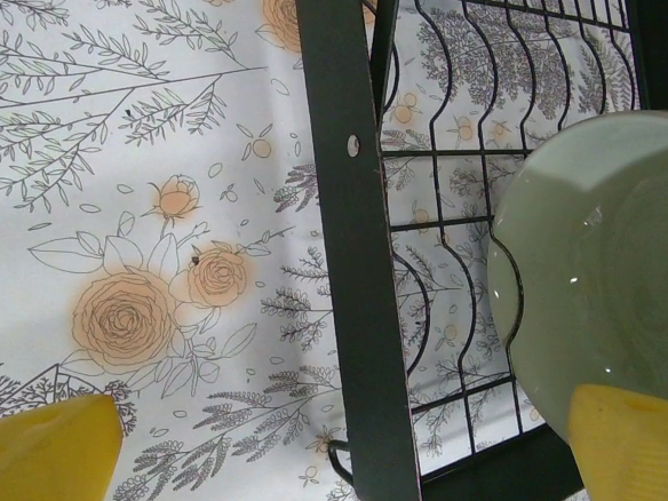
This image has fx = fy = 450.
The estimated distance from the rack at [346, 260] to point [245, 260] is 2.0 inches.
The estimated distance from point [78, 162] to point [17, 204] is 1.1 inches.
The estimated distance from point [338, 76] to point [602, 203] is 5.9 inches.
